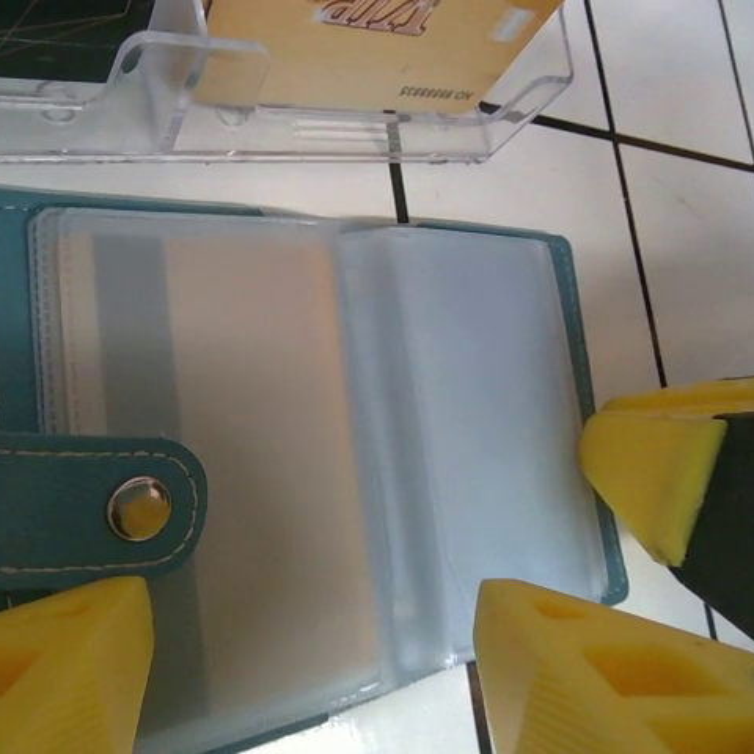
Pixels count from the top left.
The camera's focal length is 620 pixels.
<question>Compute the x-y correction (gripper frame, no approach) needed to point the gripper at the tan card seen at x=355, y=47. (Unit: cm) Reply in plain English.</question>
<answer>It's 0.9 centimetres right and 7.7 centimetres up in the gripper's frame.</answer>
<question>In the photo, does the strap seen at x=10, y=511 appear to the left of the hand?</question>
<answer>Yes.</answer>
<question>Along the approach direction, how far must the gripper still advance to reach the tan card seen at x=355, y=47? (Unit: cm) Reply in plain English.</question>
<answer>Around 8.3 centimetres to go.</answer>
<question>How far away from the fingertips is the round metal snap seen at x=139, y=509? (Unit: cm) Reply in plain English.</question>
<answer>Distance is 3.0 centimetres.</answer>
